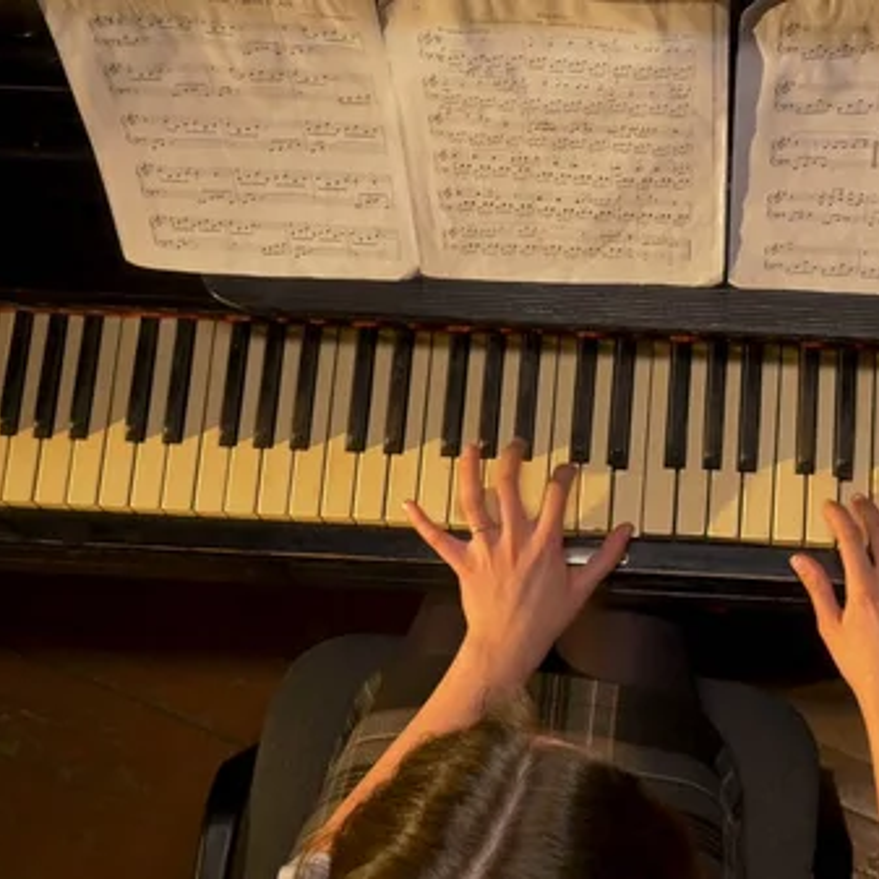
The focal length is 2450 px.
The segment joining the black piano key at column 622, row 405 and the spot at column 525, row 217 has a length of 0.21 m.
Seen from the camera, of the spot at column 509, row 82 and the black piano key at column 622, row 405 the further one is the black piano key at column 622, row 405.
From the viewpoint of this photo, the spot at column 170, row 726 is 2.29 m away.
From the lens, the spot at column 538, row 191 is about 1.64 m away.
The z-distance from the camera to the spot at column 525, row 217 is 1.66 m.
